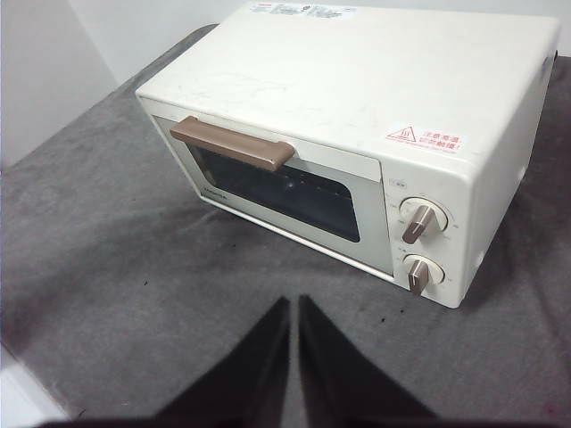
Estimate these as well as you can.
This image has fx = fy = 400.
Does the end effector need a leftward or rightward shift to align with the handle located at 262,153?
left
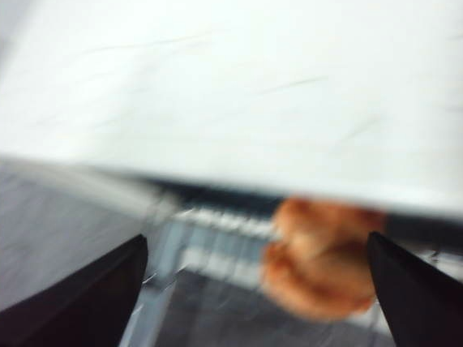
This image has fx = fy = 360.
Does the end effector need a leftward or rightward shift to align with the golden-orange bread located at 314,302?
right
